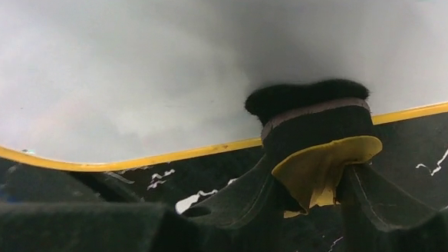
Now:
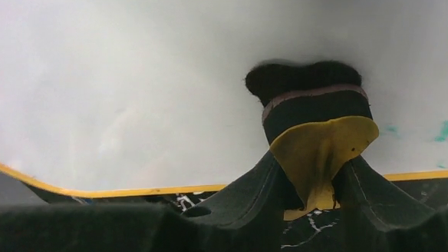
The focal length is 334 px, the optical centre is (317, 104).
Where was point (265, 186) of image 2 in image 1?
on the gripper
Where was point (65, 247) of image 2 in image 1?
on the gripper
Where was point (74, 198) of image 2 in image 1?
hidden
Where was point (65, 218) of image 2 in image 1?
on the gripper
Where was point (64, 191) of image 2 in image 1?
hidden
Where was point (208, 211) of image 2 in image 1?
on the gripper
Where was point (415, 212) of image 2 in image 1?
on the gripper
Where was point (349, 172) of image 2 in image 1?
on the gripper
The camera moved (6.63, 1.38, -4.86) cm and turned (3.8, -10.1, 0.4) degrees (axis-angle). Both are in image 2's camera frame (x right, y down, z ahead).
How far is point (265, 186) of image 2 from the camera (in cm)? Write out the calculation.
In image 1: it moves with the camera, so can't triangulate
Depth ~ 10.1 cm
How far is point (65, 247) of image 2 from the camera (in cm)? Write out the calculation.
In image 1: it moves with the camera, so can't triangulate
Depth ~ 3.1 cm
